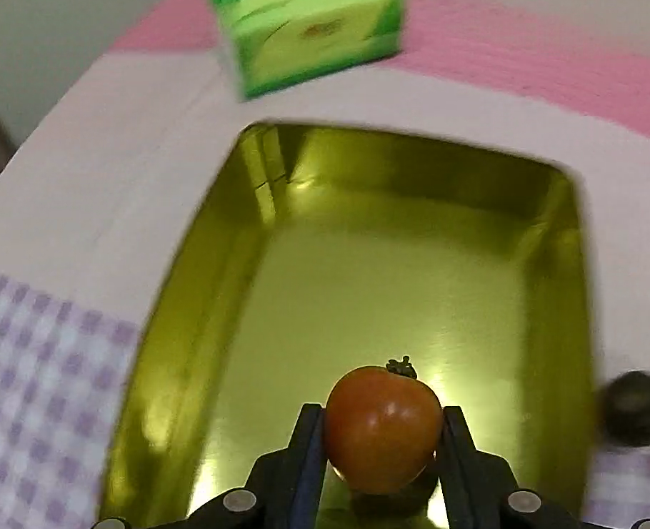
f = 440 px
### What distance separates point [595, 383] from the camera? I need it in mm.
136 millimetres

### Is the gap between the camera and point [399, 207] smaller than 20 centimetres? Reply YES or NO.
NO

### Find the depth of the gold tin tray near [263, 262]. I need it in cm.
23.2 centimetres

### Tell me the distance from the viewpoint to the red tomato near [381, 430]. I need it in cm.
9.9 centimetres

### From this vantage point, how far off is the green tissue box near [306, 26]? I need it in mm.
276 millimetres

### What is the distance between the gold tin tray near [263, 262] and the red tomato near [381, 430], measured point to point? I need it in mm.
146 millimetres

